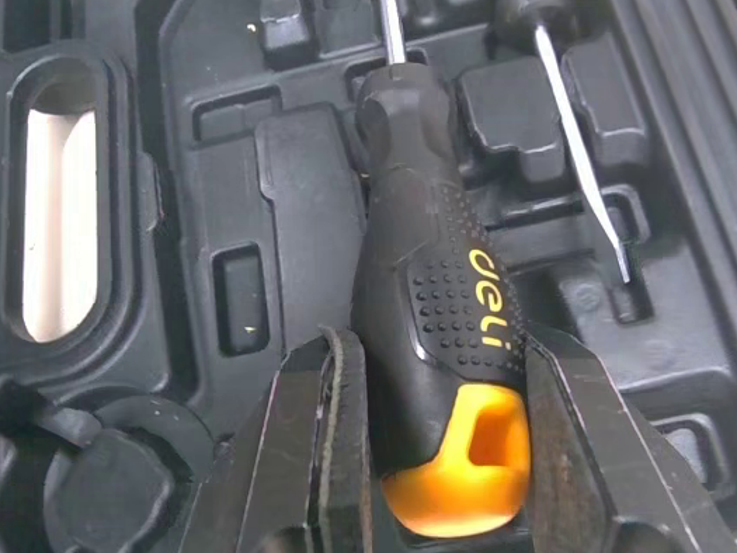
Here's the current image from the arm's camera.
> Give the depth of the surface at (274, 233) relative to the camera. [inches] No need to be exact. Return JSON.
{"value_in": 6}
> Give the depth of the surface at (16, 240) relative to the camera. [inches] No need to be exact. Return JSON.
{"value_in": 6}
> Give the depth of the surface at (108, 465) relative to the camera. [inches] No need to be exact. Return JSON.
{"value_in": 5}
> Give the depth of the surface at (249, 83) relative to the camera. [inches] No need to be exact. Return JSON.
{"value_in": 7}
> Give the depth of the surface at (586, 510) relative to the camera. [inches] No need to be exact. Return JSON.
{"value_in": 2}
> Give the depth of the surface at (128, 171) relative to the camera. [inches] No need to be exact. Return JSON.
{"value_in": 6}
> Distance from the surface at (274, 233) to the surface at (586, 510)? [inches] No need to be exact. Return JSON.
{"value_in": 4}
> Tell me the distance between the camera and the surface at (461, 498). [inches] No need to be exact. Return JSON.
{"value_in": 3}
